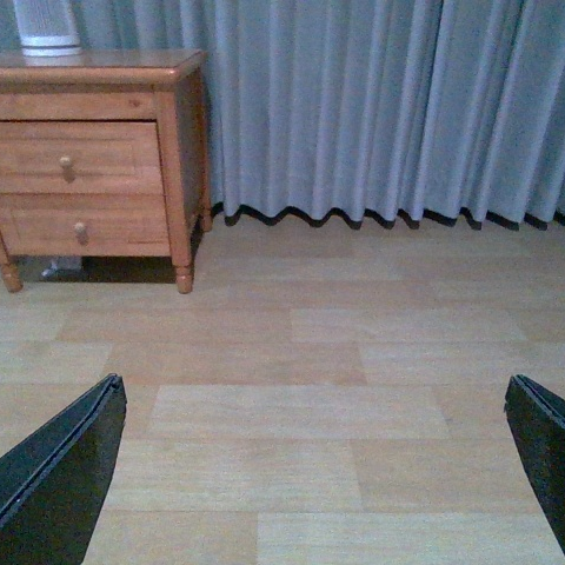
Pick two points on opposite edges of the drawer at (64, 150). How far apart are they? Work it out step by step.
Physical size ≈ 13.8 cm
Edges: (64, 123), (64, 192)
Size in pixels = 192 - 123 = 69 px
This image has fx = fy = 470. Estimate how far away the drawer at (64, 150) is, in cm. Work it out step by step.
Distance from the camera = focal length * physical size / size in pixels = 470 * 13.8 / 69 = 94.0 cm
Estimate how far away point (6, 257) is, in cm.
104.0
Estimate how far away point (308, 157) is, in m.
1.34
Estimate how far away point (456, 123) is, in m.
1.27
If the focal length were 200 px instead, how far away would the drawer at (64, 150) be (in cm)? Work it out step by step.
Distance from the camera = focal length * physical size / size in pixels = 200 * 13.8 / 69 = 40.0 cm
